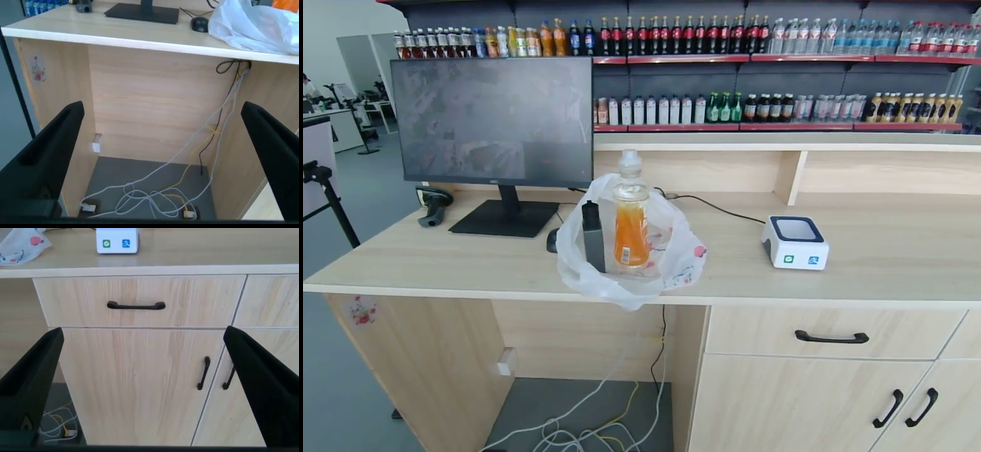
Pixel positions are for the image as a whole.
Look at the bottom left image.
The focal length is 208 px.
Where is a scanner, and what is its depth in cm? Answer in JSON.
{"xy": [116, 240], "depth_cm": 46.5}
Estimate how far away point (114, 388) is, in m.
0.679
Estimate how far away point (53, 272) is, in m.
0.427
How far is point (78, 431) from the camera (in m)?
1.159
